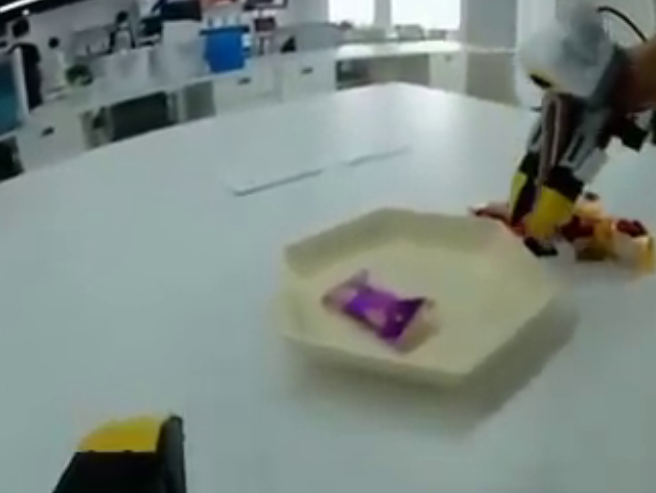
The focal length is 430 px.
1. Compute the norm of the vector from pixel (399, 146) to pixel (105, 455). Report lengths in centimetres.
69.0
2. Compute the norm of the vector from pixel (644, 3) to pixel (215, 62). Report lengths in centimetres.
432.1
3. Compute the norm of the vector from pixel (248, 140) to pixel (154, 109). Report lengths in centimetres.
257.8
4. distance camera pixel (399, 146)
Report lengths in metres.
0.717
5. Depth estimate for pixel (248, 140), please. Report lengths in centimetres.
84.8
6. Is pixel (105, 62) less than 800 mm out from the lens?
No.
